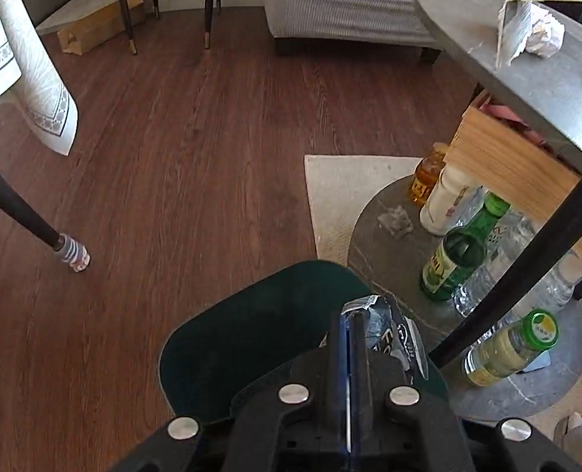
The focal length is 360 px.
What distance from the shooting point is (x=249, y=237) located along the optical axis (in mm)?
726

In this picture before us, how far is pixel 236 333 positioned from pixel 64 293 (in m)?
0.470

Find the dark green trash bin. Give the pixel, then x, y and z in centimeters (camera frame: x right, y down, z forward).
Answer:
(232, 353), at (-7.4, 14.1, 41.8)

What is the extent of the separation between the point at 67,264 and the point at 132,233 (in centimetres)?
16.7

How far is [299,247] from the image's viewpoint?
28.17 inches

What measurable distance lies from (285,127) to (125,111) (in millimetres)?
497

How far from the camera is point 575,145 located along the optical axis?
5.36 inches

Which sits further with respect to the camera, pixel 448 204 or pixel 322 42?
pixel 322 42

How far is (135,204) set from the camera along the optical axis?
0.761 metres

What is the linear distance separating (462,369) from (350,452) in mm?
458

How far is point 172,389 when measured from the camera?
301mm

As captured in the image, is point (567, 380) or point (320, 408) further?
point (567, 380)

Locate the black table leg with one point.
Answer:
(520,265)

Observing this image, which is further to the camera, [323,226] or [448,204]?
[323,226]

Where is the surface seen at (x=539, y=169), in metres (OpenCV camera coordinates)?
(0.244, -0.067, 0.293)

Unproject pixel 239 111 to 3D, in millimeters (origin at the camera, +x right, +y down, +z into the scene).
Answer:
(-151, -343, 959)

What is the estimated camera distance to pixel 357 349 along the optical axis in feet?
0.332

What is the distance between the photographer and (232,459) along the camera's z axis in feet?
0.195

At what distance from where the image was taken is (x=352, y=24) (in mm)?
1000

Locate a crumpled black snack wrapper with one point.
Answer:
(389, 324)
